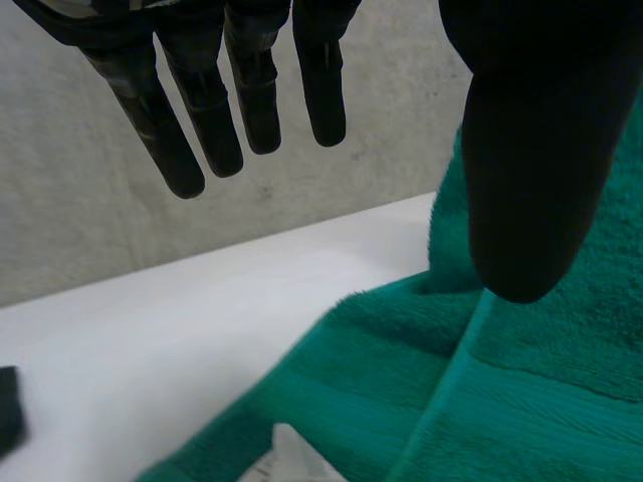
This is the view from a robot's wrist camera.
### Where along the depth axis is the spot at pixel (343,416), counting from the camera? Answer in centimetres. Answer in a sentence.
From the lens, the spot at pixel (343,416) is about 20.5 cm away.

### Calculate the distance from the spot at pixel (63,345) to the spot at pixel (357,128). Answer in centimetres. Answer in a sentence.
The distance of the spot at pixel (63,345) from the spot at pixel (357,128) is about 58.5 cm.

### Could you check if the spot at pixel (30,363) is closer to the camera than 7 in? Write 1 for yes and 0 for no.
0

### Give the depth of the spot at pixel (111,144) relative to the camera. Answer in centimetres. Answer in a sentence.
In this image, the depth of the spot at pixel (111,144) is roughly 52.4 cm.

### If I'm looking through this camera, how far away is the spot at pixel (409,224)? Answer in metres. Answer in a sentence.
The spot at pixel (409,224) sits 0.599 m from the camera.

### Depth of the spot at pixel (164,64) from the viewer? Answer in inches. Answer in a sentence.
In this image, the depth of the spot at pixel (164,64) is roughly 21.4 in.

